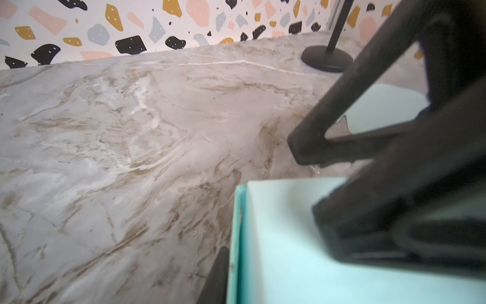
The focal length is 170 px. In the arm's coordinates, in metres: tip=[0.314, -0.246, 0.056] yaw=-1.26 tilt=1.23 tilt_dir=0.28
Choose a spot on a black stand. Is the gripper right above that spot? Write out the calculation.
Black stand: pixel (328, 59)
Spot straight below the gripper: (234, 278)
Offset right in the picture ≈ 0.201 m
Offset up in the picture ≈ 0.374 m
Picture right, in the arm's axes = (cos(yaw), sin(yaw)) = (cos(-1.26), sin(-1.26)) = (0.306, -0.952)
Picture up, in the arm's axes = (-sin(yaw), cos(yaw)) = (0.952, 0.306)
Move = offset right × picture right + offset up × picture up = 0.201 × (0.306, -0.952) + 0.374 × (0.952, 0.306) = (0.418, -0.077) m
Goal = tip + move = (0.314, -0.246) + (0.418, -0.077) = (0.732, -0.323) m
Length of the move = √(0.418² + (-0.077)²) = 0.425 m
Lined up (within 0.02 m)? 0.425 ≥ 0.02, so no
